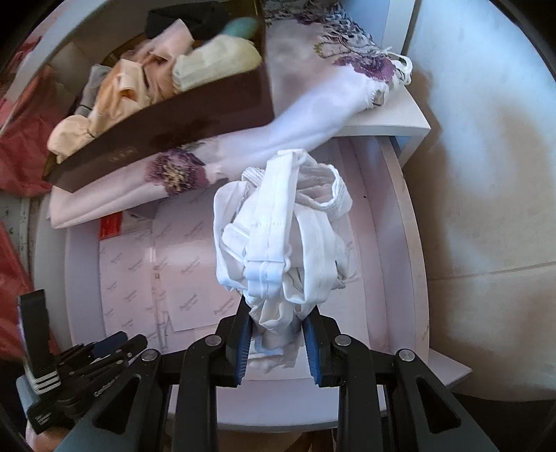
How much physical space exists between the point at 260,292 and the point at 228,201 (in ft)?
0.155

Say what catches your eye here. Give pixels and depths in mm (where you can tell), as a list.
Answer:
- brown box [195, 118]: 121 mm
- flowered scarf [313, 118]

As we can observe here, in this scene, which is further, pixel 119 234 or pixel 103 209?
pixel 119 234

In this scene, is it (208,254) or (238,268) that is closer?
(238,268)

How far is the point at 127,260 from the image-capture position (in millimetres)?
242

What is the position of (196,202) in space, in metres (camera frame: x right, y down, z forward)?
(-0.092, -0.042, 0.241)

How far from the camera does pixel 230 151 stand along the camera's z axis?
134mm

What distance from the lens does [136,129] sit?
0.116 meters

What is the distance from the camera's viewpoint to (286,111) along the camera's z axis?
0.127 m

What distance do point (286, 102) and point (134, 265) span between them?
26.1 centimetres

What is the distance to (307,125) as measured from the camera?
123mm

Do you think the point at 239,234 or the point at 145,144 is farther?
the point at 145,144

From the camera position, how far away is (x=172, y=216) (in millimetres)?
242

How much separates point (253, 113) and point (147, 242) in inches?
8.27

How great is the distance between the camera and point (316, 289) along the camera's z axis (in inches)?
3.01

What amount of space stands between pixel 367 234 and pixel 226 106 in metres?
0.191

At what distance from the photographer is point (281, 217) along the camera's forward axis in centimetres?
7.8

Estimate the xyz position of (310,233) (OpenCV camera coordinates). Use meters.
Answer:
(0.013, -0.001, 0.078)
